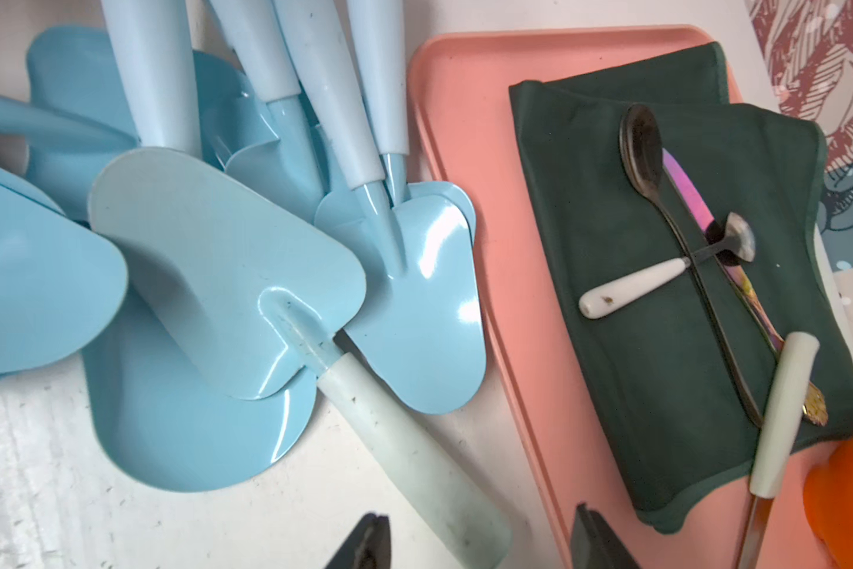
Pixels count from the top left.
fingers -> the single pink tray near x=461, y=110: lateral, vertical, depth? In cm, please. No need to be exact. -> left by 1, up by 8, forward by 18
